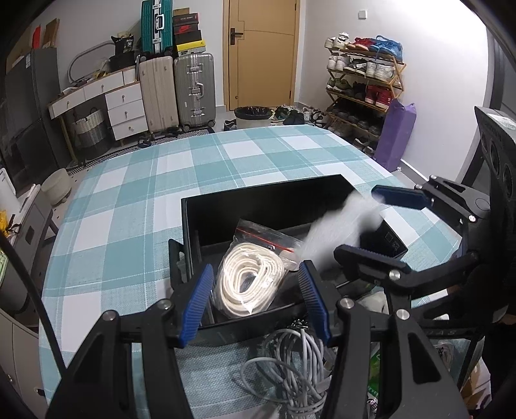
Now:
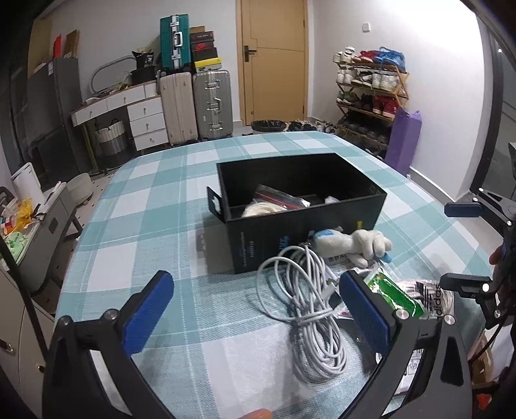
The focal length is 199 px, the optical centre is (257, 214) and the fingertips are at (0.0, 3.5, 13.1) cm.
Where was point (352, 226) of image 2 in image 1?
[360, 294]
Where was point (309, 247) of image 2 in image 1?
[306, 330]
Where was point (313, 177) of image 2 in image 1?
[309, 203]
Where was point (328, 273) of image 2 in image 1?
[326, 355]
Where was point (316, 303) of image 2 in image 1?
[311, 396]
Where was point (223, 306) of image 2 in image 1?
[204, 385]
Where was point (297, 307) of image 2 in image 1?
[288, 392]
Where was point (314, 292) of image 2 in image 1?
[309, 388]
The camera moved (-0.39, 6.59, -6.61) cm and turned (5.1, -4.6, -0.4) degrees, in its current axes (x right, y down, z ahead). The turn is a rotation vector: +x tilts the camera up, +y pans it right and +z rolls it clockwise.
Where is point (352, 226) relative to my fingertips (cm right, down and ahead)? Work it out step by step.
Same point in image 1: (360, 294)
Lens distortion: too large to triangulate
Depth ≈ 19.7 cm
Right of the camera ≈ 10.3 cm
Down from the camera ≈ 1.3 cm
Offset = (right, down, depth) - fingertips = (10.3, 1.3, 19.7) - (0.0, 3.5, 13.1) = (10.3, -2.2, 6.6) cm
If I closed now, would that point be between the fingertips? no
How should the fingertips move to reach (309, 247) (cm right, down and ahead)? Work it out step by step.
Same point in image 1: (306, 330)
Lens distortion: too large to triangulate
Depth ≈ 18.4 cm
Right of the camera ≈ 5.0 cm
Down from the camera ≈ 3.2 cm
Offset = (right, down, depth) - fingertips = (5.0, 3.2, 18.4) - (0.0, 3.5, 13.1) = (5.0, -0.3, 5.3) cm
If I closed now, would that point be between the fingertips? no
